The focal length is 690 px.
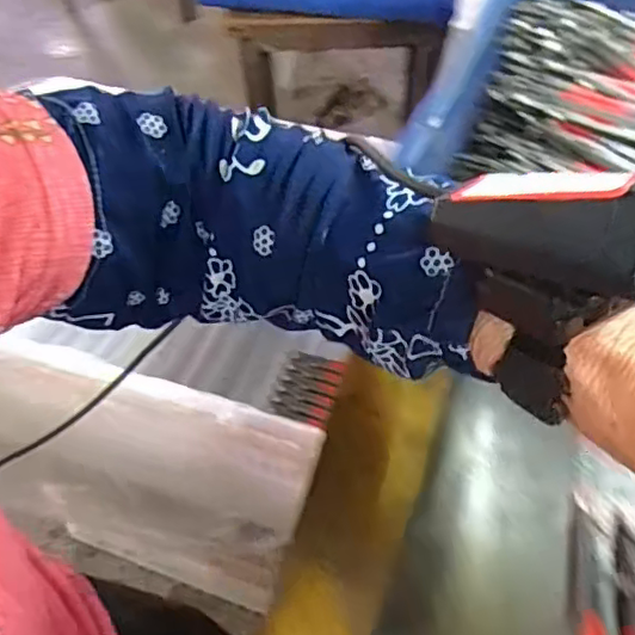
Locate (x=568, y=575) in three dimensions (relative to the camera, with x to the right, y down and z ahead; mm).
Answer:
(105, 108, 291)

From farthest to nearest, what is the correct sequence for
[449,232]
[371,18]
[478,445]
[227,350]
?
[371,18], [227,350], [478,445], [449,232]

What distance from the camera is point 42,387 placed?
55.4 centimetres

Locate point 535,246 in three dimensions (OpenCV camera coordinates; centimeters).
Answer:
(6.5, -2.1, 20.5)

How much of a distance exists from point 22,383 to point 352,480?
340 mm

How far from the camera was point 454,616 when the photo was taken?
286 millimetres

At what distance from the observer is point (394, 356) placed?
0.27 m

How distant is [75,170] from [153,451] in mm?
387

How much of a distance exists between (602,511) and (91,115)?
0.890 ft

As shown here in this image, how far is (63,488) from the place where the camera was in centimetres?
70.5

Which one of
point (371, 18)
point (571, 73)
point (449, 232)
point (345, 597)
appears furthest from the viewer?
point (371, 18)

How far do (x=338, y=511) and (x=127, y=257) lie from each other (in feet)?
0.48

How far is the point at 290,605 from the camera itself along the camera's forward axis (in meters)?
0.29

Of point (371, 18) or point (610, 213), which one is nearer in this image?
point (610, 213)

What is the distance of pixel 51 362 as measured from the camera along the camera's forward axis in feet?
1.71

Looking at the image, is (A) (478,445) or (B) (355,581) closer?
(B) (355,581)

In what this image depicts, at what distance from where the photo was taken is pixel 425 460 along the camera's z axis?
0.33 m

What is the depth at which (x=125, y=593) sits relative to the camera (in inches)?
19.57

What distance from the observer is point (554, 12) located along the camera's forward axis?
1.447 feet

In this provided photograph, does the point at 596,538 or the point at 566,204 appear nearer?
the point at 566,204

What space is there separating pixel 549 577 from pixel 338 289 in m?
0.15

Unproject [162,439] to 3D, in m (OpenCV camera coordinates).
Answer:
(-0.125, 0.099, 0.565)
